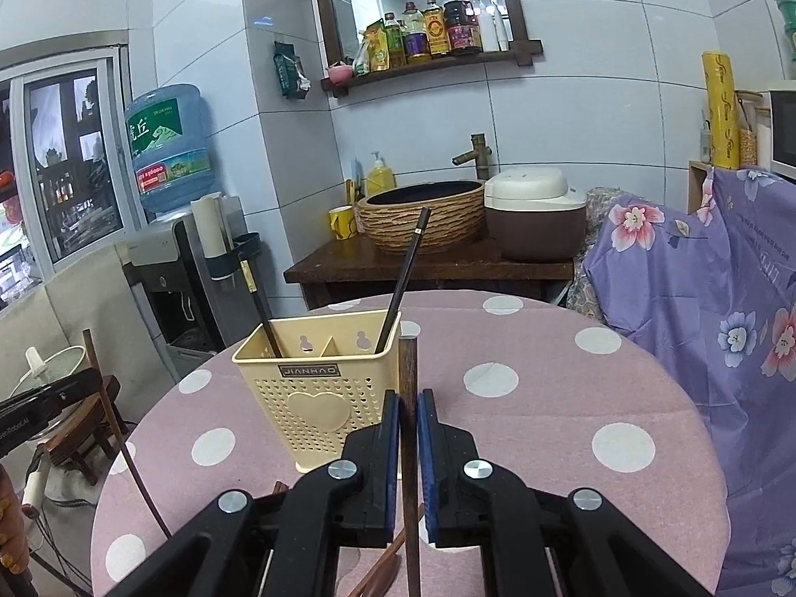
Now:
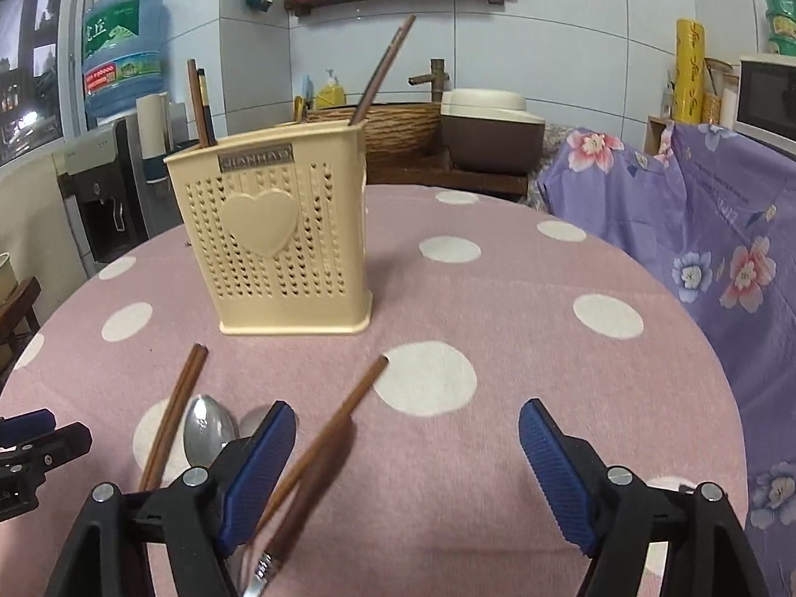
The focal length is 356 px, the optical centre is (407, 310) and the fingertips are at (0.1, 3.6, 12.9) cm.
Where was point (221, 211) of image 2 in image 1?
[288, 400]
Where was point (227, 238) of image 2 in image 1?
[295, 417]
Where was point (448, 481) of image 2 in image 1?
out of view
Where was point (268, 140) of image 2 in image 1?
[317, 360]
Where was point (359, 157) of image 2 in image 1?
[395, 365]
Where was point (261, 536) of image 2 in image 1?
out of view
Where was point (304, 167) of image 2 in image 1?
[349, 379]
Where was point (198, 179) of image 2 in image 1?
[264, 378]
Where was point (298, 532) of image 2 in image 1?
out of view
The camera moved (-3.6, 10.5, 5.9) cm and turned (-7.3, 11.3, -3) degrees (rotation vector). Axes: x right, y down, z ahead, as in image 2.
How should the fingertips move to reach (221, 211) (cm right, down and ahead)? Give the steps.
Same point in image 1: (288, 400)
Lens distortion: too large to triangulate
Depth ≈ 21.5 cm
Right of the camera ≈ -12.8 cm
Down from the camera ≈ -6.9 cm
From the fingertips = (right, down, depth) - fingertips = (-12.8, -6.9, 21.5) - (0.1, 3.6, 12.9) = (-12.9, -10.5, 8.6) cm
Between the fingers? no
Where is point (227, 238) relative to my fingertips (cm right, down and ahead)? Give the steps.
Same point in image 1: (295, 417)
Lens distortion: too large to triangulate
Depth ≈ 22.9 cm
Right of the camera ≈ -12.9 cm
Down from the camera ≈ -5.2 cm
From the fingertips = (right, down, depth) - fingertips = (-12.9, -5.2, 22.9) - (0.1, 3.6, 12.9) = (-13.0, -8.8, 10.0) cm
Between the fingers? no
